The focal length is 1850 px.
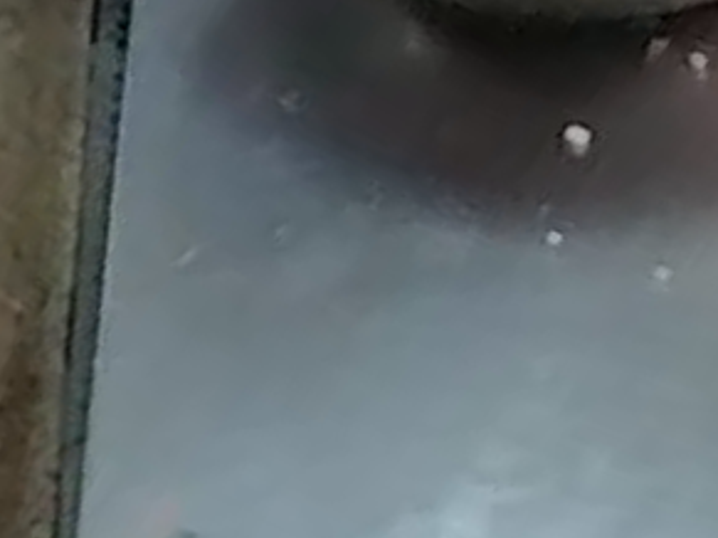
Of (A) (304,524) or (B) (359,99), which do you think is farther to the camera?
(B) (359,99)

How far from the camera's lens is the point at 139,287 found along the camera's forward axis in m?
0.63

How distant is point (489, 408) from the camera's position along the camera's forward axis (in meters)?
0.58

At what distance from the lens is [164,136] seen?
0.69m

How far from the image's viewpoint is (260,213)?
66.4 cm

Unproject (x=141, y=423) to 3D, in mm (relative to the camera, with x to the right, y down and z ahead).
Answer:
(-68, 48, 583)

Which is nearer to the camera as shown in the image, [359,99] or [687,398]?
[687,398]

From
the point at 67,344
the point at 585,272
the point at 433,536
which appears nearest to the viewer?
the point at 433,536

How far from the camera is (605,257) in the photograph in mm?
620

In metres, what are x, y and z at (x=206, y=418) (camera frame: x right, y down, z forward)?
(-0.048, 0.047, 0.584)

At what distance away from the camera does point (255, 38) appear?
2.480 feet

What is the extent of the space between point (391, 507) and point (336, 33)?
0.26 meters

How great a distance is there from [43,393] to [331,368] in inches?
47.49

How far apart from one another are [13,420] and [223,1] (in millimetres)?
1057

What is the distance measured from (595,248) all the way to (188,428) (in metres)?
0.15

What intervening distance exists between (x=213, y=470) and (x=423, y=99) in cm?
23.3

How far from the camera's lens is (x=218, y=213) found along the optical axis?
66.5cm

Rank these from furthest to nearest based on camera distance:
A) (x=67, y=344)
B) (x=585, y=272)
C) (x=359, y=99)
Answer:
(x=67, y=344) > (x=359, y=99) > (x=585, y=272)

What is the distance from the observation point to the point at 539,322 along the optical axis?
0.60m

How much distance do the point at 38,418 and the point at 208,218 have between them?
1127mm

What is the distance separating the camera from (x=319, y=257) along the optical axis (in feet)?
2.11

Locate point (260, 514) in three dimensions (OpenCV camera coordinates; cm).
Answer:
(-2.9, 7.3, 55.3)
